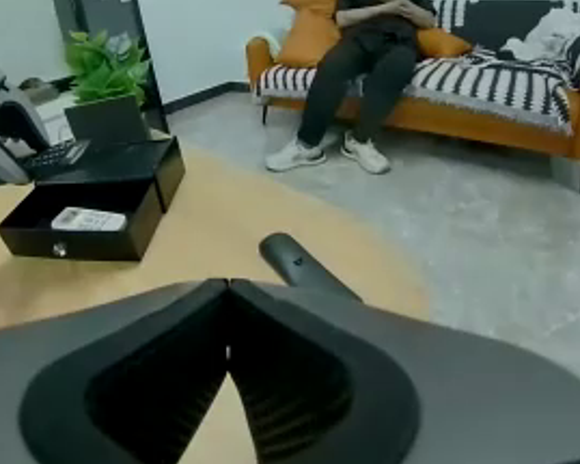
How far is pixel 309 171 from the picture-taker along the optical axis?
1486 mm

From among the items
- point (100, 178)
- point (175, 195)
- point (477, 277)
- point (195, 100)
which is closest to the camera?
point (100, 178)

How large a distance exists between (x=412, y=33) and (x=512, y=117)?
2.174 feet

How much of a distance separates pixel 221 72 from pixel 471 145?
2.081 metres

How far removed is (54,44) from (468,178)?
100.46 inches

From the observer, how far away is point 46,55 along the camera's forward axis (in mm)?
1581

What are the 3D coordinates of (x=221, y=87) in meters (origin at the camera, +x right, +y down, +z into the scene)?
(-0.591, -1.254, 2.636)

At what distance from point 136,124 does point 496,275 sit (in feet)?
3.401

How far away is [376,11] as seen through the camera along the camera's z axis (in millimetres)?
1352

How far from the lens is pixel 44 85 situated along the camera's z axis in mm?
1591

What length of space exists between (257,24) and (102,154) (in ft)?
7.501

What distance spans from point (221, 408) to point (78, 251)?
0.294 metres

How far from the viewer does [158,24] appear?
6.389ft

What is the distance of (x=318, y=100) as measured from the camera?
131.2 cm

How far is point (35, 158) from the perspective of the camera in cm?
33.2

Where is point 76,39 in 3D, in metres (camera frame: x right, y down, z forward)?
(-0.494, -0.421, 0.560)

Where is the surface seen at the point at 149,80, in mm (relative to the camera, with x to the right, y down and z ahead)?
(-827, -866, 1668)

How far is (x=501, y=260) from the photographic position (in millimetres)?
975

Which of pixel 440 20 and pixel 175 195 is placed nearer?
pixel 175 195

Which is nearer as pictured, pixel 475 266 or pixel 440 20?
pixel 475 266

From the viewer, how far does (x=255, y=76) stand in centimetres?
174.4

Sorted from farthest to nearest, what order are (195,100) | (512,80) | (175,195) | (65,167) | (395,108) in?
(195,100)
(395,108)
(512,80)
(175,195)
(65,167)

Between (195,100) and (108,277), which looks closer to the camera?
(108,277)
